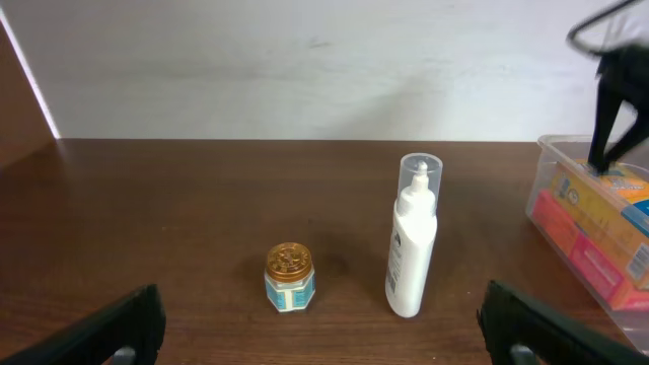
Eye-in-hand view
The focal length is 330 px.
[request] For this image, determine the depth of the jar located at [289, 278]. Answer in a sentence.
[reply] The distance between the camera and the jar located at [289, 278] comes out to 267 millimetres.
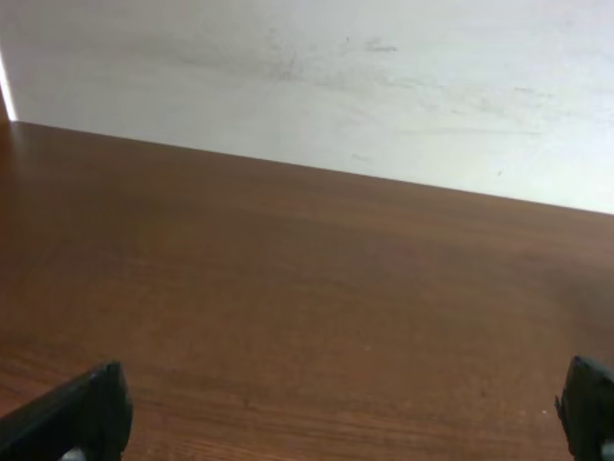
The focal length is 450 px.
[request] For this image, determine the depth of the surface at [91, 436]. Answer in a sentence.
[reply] The distance between the camera and the surface at [91, 436] comes out to 87 millimetres.
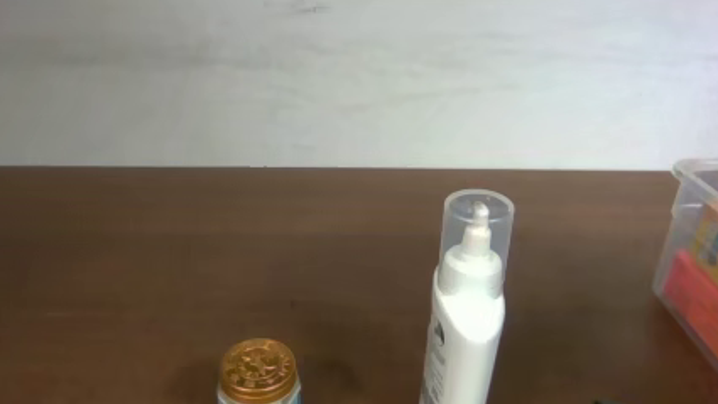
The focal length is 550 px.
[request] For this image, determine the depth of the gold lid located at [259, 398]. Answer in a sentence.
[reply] The distance between the camera and the gold lid located at [259, 398] comes out to 258 millimetres.
